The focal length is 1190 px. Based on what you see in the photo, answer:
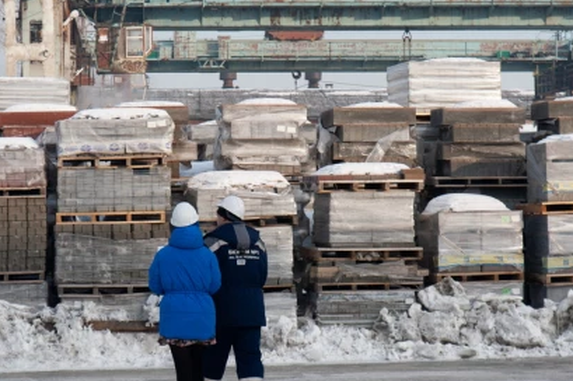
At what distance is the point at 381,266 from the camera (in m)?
14.8

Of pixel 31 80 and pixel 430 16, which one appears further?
pixel 430 16

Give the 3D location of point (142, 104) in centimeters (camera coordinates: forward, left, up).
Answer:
(1820, 221, 132)

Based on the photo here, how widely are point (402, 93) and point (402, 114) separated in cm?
226

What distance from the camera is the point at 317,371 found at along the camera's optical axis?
1255 centimetres

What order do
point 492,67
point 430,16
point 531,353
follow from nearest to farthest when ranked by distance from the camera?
point 531,353, point 492,67, point 430,16

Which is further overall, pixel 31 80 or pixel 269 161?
pixel 31 80

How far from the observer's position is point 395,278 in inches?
581

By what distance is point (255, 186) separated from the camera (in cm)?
1431

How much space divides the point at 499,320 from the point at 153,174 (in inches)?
177

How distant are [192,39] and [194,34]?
722mm

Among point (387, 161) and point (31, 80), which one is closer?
point (387, 161)

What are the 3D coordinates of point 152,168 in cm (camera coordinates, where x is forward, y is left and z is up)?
(1415, 160, 26)

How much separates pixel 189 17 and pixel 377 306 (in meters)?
24.1

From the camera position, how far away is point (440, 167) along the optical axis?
53.9 feet

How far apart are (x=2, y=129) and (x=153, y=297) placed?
15.6 feet

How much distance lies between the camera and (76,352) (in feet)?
44.9

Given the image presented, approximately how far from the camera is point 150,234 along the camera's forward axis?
14139 mm

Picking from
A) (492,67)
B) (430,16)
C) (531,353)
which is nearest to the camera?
(531,353)

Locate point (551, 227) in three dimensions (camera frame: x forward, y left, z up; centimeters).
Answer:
(1512, -332, -47)

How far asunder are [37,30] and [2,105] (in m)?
11.0

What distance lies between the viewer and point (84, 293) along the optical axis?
14280mm

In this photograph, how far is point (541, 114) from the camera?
55.8 feet
